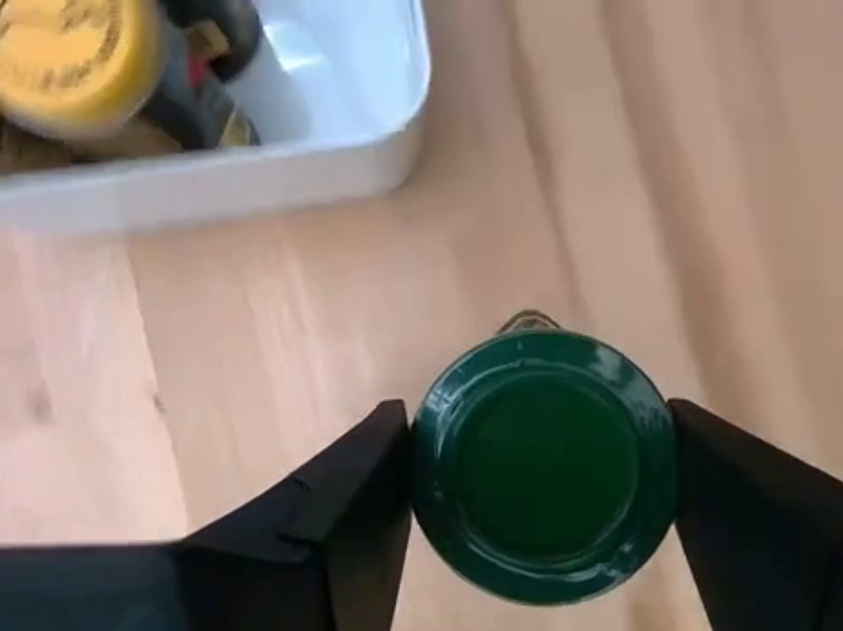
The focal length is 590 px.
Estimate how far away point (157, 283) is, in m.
0.260
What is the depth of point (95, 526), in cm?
25.3
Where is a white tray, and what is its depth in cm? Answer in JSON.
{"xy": [329, 90], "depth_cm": 26.6}
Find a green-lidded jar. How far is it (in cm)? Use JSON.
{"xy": [544, 436], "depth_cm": 9.1}
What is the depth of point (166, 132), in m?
0.186
